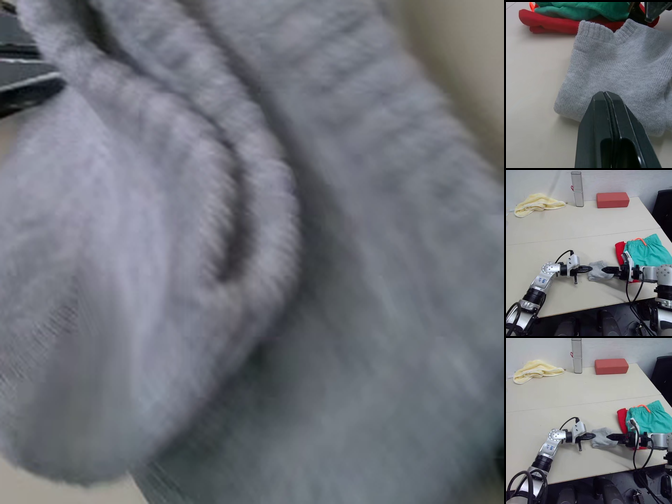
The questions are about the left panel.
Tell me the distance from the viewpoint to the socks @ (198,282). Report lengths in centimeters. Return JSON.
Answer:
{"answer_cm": 7.8}
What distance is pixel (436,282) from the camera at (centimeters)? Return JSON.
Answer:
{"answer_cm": 7.6}
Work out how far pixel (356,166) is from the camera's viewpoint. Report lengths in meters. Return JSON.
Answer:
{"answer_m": 0.079}
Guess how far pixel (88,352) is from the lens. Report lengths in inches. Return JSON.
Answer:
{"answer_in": 3.8}
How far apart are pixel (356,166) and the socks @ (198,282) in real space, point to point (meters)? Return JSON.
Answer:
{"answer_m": 0.020}
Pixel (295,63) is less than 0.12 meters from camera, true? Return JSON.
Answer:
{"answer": true}
